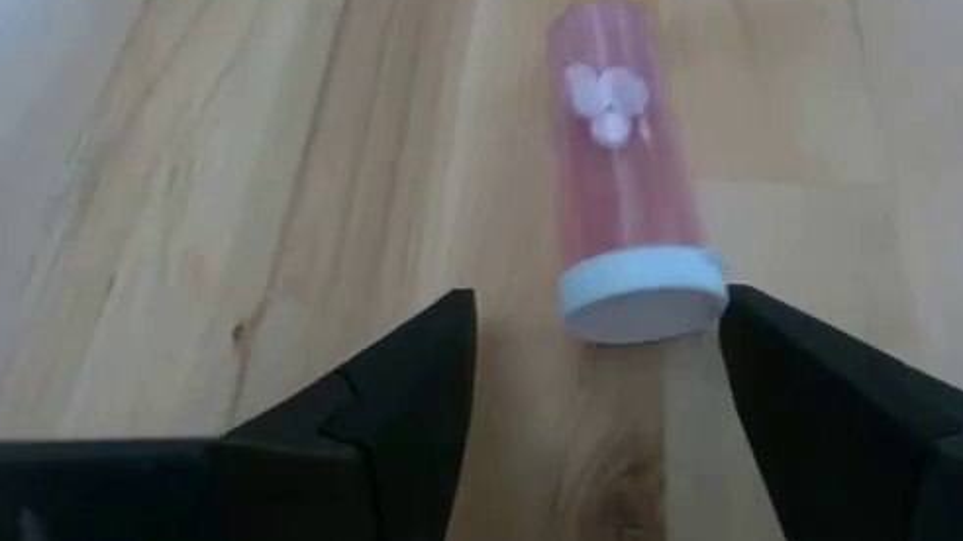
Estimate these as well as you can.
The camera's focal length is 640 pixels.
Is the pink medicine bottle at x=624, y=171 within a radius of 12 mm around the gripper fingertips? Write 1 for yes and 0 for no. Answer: 0
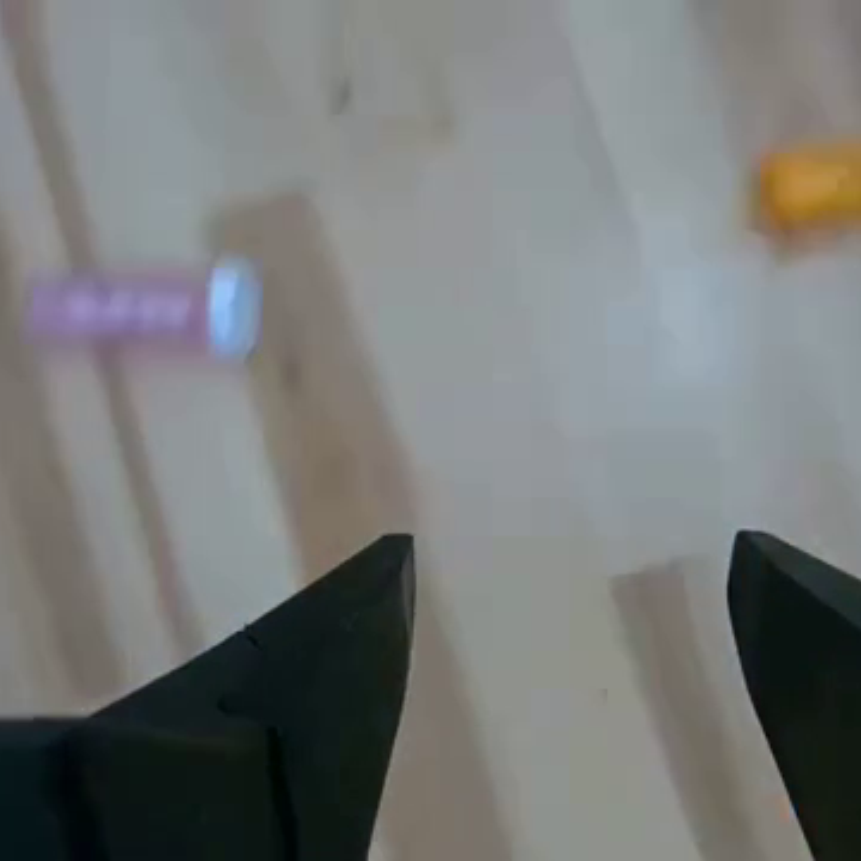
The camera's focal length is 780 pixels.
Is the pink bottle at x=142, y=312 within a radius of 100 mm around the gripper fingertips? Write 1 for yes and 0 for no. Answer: 0
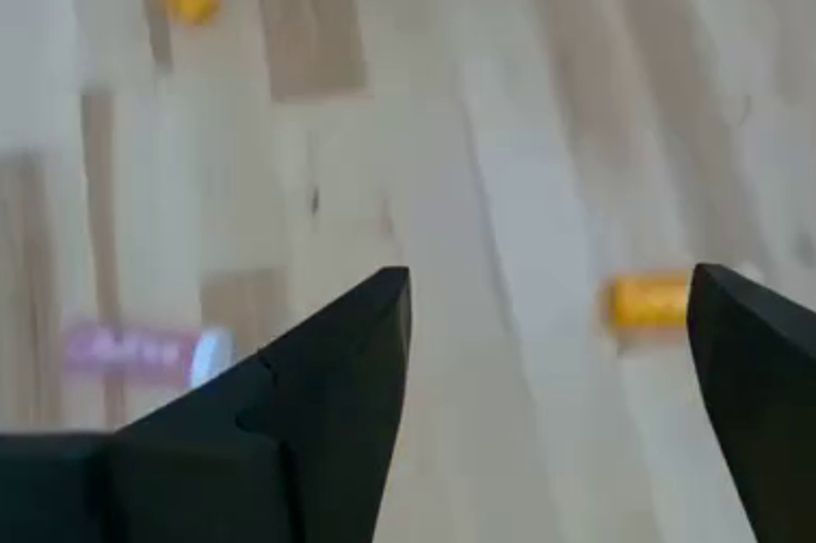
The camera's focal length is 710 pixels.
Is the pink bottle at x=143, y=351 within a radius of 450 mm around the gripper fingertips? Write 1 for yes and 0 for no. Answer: 1
